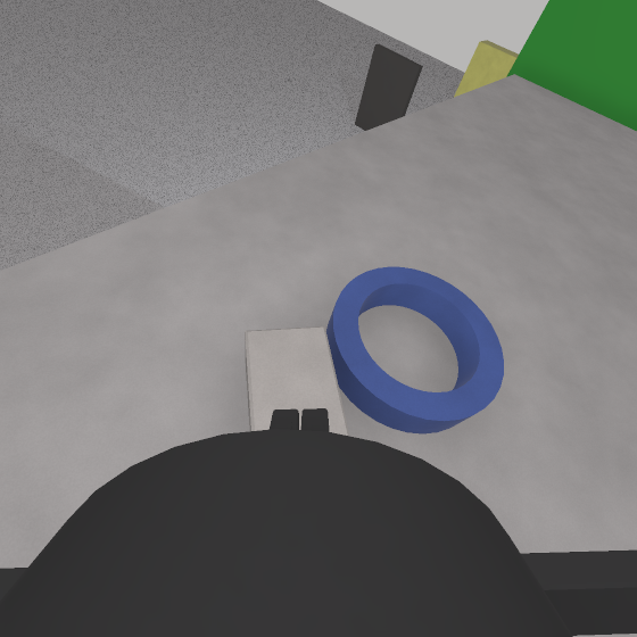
[request] Distance from camera: which is greater, point [456, 240] or point [529, 403]?
[reply] point [456, 240]
[request] I need to know if point [342, 246] is closer than 50 centimeters to the camera. Reply YES or NO.
[reply] YES
[request] At what distance from the camera does point [471, 306] appear?
[reply] roughly 21.2 centimeters
